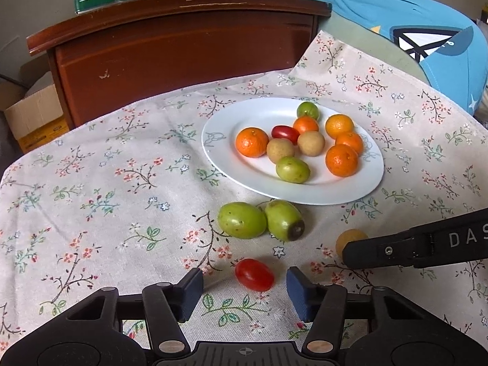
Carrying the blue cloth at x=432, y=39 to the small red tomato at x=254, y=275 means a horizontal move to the left in the frame.
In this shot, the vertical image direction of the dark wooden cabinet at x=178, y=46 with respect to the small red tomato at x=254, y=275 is up.
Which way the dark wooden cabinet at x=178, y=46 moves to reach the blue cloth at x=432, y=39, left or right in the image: right.
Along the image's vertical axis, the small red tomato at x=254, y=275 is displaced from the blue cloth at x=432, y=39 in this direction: down.
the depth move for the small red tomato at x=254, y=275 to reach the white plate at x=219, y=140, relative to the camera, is farther
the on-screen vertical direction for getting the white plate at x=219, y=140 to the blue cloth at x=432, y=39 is up
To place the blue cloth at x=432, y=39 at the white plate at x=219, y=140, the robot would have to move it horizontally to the left in the image.
